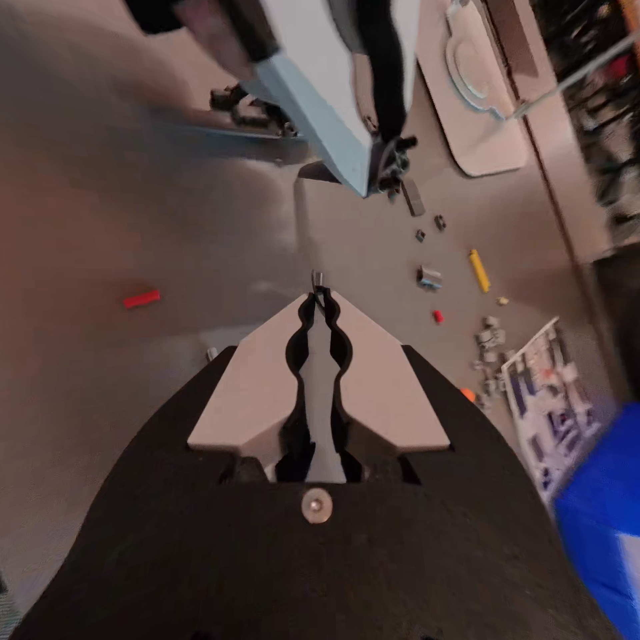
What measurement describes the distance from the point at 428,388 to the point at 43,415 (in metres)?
0.152

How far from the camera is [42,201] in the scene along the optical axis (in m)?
0.122

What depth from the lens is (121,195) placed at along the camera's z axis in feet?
0.451

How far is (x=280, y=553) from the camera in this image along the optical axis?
0.043 m

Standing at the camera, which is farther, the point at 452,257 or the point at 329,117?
the point at 452,257

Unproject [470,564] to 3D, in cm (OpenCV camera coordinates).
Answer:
(2.4, 3.9, 4.3)

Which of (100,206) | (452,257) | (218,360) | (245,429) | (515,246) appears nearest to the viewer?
(245,429)

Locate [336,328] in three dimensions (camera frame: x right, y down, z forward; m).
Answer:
(0.006, 0.003, 0.103)

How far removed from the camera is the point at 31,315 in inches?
4.53

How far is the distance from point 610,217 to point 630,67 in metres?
2.091

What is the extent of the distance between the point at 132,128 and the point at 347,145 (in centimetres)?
12.4

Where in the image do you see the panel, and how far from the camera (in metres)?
[394,156], 0.120 metres

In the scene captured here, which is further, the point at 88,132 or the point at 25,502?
the point at 88,132

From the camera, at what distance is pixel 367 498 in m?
0.050

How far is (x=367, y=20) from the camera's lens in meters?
0.095

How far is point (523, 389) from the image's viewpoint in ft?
0.911

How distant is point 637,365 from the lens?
400 millimetres

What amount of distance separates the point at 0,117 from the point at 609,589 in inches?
21.00
